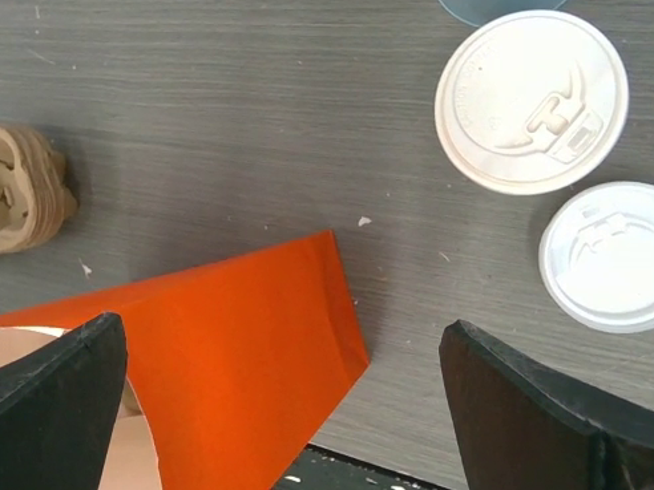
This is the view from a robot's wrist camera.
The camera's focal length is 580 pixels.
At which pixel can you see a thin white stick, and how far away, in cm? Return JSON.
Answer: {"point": null, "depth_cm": null}
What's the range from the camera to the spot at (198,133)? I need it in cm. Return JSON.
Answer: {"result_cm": 48.1}
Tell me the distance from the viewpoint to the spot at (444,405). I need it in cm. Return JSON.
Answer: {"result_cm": 43.6}
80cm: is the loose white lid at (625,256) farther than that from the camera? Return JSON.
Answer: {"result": false}
